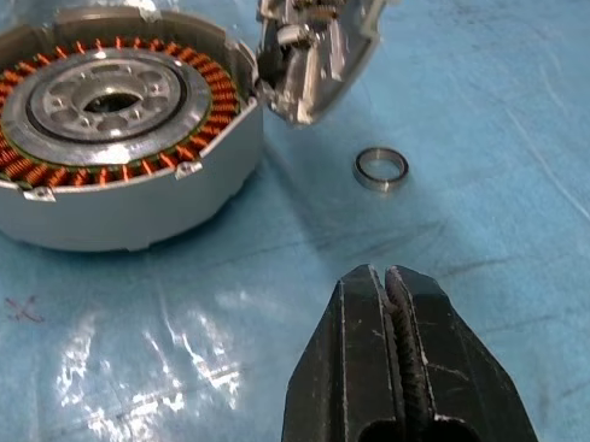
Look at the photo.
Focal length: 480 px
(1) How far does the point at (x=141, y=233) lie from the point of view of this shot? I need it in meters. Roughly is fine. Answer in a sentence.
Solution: The z-distance from the camera to the point at (x=141, y=233) is 0.14 meters.
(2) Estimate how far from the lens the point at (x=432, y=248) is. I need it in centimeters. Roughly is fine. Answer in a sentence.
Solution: Along the camera's viewing axis, the point at (x=432, y=248) is 15 centimeters out.
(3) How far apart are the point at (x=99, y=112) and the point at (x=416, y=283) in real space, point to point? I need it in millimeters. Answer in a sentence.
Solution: Measured in 3D, the distance from the point at (x=99, y=112) to the point at (x=416, y=283) is 121 millimeters.
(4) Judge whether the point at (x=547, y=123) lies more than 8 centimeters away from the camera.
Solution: Yes
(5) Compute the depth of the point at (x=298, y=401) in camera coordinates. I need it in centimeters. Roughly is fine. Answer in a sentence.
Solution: Seen from the camera, the point at (x=298, y=401) lies at a depth of 6 centimeters.
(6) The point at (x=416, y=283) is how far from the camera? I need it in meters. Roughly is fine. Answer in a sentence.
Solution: The point at (x=416, y=283) is at a depth of 0.08 meters.
